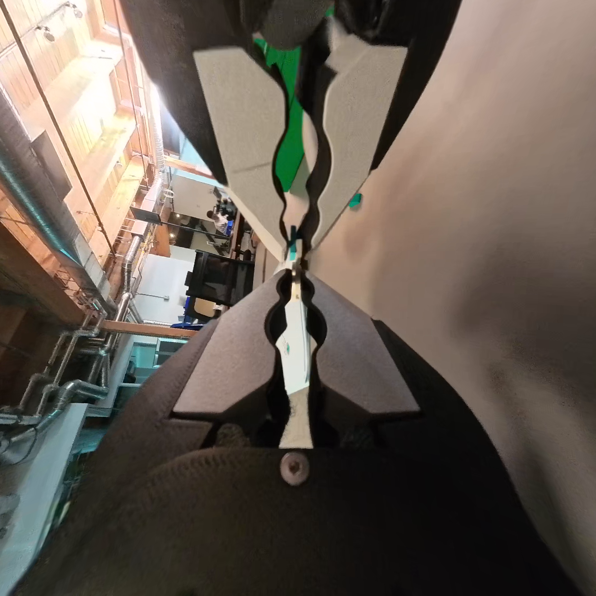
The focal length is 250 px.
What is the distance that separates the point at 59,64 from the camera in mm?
3594

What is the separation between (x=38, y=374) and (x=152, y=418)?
533.3 cm

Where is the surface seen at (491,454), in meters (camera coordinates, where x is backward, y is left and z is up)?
(-0.056, -0.044, -0.035)

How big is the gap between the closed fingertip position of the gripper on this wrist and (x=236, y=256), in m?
2.795

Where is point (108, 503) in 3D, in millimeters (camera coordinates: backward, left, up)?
(-48, 36, -40)

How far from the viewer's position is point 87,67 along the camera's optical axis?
389.4 cm

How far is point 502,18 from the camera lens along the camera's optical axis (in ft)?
0.391

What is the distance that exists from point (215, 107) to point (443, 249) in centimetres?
11.8

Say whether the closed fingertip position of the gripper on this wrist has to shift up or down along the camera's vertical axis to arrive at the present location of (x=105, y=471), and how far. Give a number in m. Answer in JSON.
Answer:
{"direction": "down", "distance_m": 0.052}

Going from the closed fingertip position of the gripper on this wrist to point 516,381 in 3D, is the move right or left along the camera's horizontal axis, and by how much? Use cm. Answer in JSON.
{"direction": "right", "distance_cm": 7.8}

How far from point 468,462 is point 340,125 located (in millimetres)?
108

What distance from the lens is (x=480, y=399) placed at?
100 millimetres

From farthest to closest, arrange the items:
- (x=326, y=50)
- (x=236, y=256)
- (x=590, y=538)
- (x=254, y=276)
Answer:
(x=236, y=256), (x=254, y=276), (x=326, y=50), (x=590, y=538)

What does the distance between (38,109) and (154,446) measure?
517.5 centimetres

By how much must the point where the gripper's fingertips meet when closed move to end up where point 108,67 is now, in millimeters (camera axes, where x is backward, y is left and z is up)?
(-3945, 3100, 3756)

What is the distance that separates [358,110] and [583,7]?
8.8 cm

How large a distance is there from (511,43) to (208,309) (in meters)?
2.855

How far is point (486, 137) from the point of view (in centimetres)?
11.7

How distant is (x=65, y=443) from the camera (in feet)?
12.192

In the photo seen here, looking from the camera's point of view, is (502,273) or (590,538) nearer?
(590,538)

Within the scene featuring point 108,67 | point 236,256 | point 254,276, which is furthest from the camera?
point 108,67

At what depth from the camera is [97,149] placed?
4.720 m

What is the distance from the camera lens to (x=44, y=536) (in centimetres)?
344.3

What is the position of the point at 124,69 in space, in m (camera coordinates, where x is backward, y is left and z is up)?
(-4.851, 3.369, 4.423)

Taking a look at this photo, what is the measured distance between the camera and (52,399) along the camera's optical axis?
383.0cm

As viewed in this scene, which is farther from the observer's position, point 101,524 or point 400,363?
point 400,363
